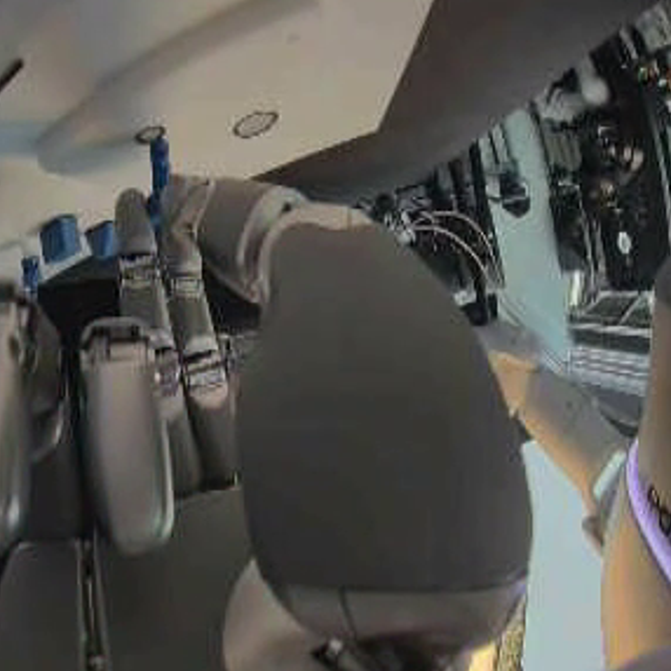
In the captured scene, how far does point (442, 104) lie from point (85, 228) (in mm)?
271

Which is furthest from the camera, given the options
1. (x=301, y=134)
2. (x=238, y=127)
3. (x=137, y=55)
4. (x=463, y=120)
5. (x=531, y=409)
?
(x=531, y=409)

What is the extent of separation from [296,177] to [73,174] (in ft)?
0.69

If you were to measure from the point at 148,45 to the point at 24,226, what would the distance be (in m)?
0.12

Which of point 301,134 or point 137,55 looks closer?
point 137,55

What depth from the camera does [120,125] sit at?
8.3cm

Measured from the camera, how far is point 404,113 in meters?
0.22

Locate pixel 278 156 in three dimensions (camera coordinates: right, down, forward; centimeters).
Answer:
(-3.6, -9.7, 19.8)

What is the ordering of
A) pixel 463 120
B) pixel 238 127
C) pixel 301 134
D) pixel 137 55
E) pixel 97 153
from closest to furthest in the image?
pixel 137 55 → pixel 97 153 → pixel 238 127 → pixel 301 134 → pixel 463 120

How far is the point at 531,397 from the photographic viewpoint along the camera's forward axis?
1.568ft

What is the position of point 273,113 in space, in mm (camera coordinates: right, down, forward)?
(-25, -82, 130)

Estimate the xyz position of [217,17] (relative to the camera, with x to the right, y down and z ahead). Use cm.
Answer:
(-2.9, -7.0, 6.5)

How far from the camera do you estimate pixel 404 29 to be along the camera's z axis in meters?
0.11

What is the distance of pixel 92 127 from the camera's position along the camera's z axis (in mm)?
75

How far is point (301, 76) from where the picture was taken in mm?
110

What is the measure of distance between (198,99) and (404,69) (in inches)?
4.40

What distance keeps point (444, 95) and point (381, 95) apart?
0.07 meters

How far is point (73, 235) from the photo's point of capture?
12.6 centimetres

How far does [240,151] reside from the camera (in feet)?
0.52

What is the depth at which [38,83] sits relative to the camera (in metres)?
0.05

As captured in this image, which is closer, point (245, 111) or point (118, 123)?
point (118, 123)

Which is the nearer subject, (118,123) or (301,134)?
(118,123)

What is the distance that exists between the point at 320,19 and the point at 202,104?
5.0 centimetres
